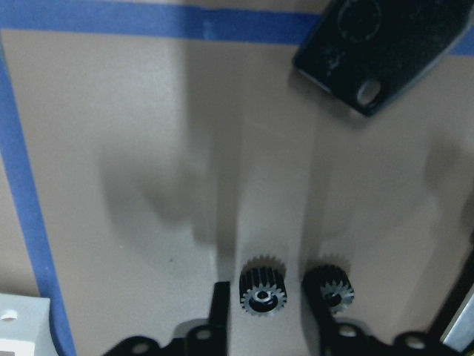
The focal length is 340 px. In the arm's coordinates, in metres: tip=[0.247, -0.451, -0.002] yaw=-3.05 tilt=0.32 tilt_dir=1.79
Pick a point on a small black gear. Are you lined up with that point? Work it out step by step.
Small black gear: pixel (263, 297)
Where the gripper would land: (265, 302)
Error right in the picture ~ -0.002 m
Error up in the picture ~ 0.003 m
Picture right, in the arm's axes = (cos(yaw), sin(yaw)) = (cos(-3.05), sin(-3.05)) = (-0.996, -0.091)
Picture up, in the arm's axes = (-sin(yaw), cos(yaw)) = (0.091, -0.996)
Move = error right * picture right + error up * picture up = -0.002 * (-0.996, -0.091) + 0.003 * (0.091, -0.996) = (0.002, -0.003) m
Target = tip + move = (0.247, -0.451) + (0.002, -0.003) = (0.249, -0.454) m
Distance to move = sqrt(0.002**2 + (-0.003)**2) = 0.004 m
Lined up (within 0.02 m)? 0.004 < 0.02, so yes
